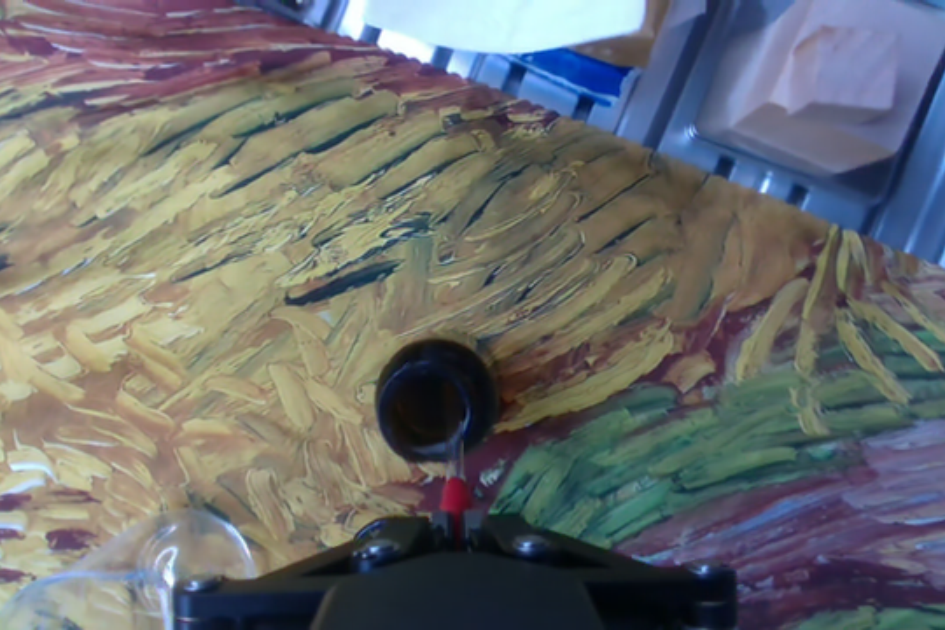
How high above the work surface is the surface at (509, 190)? 0 millimetres
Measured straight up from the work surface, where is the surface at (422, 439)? 98 millimetres
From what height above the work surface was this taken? 417 millimetres
